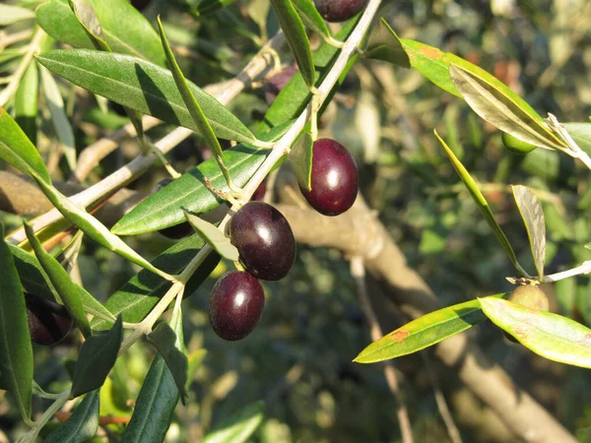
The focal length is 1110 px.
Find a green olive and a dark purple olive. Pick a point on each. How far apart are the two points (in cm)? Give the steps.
Green olive: pixel (516, 144), depth ≈ 29.5 cm
Dark purple olive: pixel (263, 240), depth ≈ 26.3 cm
Difference in the image plane ≈ 7.1 cm
Depth difference = 29.5 − 26.3 = 3.2 cm
Straight-line distance = √(difference in the image plane² + depth difference²) = √(7.1² + 3.2²) = 7.8 cm
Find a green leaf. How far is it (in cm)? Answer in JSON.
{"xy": [142, 89], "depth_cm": 29.1}
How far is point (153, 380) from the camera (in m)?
0.292
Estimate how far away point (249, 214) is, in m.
0.266
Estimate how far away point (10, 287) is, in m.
0.263
